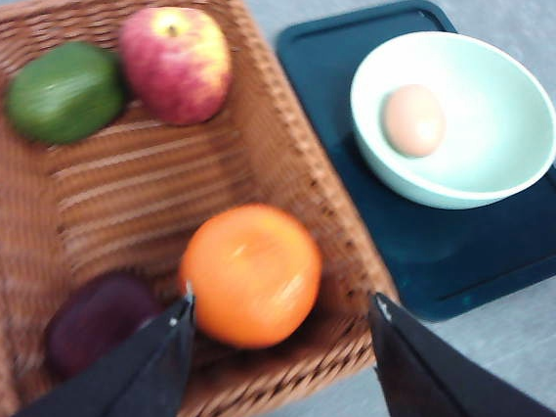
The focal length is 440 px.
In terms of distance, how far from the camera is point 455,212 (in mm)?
330

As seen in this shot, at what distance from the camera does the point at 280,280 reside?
225 millimetres

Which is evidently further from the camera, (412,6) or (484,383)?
(412,6)

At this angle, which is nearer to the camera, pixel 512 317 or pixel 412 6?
pixel 512 317

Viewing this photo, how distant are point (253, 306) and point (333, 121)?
7.49 inches

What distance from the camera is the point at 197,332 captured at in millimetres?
268

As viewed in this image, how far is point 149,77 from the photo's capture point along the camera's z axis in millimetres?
280

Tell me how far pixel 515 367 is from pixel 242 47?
0.28 metres

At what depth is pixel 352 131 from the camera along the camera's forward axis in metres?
0.36

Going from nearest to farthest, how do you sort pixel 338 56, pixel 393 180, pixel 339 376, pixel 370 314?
pixel 370 314, pixel 339 376, pixel 393 180, pixel 338 56

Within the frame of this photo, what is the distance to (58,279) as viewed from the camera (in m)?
0.27

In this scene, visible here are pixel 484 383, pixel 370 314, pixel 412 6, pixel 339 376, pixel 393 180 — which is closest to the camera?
pixel 484 383

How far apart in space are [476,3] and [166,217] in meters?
0.37

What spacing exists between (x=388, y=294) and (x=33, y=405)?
0.18 meters

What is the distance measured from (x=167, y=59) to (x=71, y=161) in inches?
4.06

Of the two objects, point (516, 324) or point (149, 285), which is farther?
point (516, 324)

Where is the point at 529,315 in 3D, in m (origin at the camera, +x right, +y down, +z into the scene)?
(0.170, 0.073, 0.300)

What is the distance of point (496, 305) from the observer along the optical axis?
0.991 feet

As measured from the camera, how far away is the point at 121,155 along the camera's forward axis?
0.32 meters

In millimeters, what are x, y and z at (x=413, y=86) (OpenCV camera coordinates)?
(107, -96, 348)

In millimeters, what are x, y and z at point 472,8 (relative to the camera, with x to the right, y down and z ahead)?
(190, -196, 430)

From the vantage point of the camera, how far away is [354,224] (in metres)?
0.25

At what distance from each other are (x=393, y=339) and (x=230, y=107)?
0.26 meters
